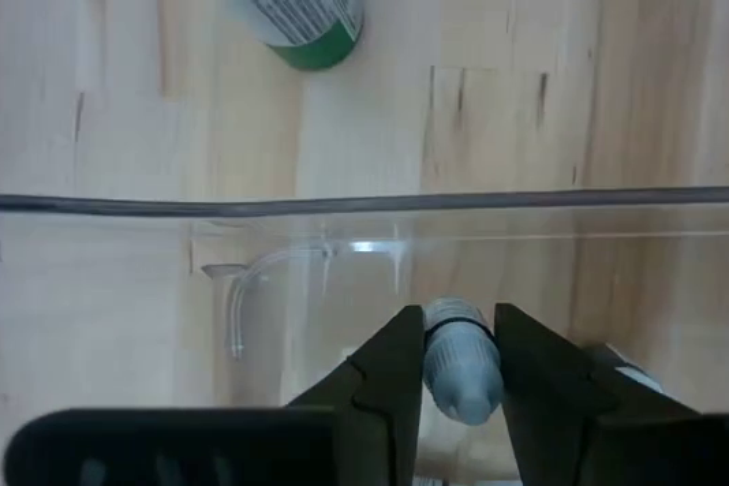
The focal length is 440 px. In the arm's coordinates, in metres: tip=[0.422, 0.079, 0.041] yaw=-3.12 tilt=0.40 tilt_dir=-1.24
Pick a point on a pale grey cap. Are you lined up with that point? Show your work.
Pale grey cap: at (460, 376)
Spot straight below the gripper: (463, 327)
Gap right in the picture ≈ 0.000 m
Gap up in the picture ≈ -0.007 m
Picture right, in the arm's axes = (cos(yaw), sin(yaw)) = (cos(-3.12), sin(-3.12)) = (-1.000, -0.022)
Picture up, in the arm's axes = (-sin(yaw), cos(yaw)) = (0.022, -1.000)
Move = gap right × picture right + gap up × picture up = 0.000 × (-1.000, -0.022) + (-0.007) × (0.022, -1.000) = (0.000, 0.007) m
Goal = tip + move = (0.422, 0.079) + (0.000, 0.007) = (0.422, 0.086) m
Distance to move = √(0.000² + 0.007²) = 0.007 m
Lined up (within 0.02 m)? 0.007 < 0.02, so yes
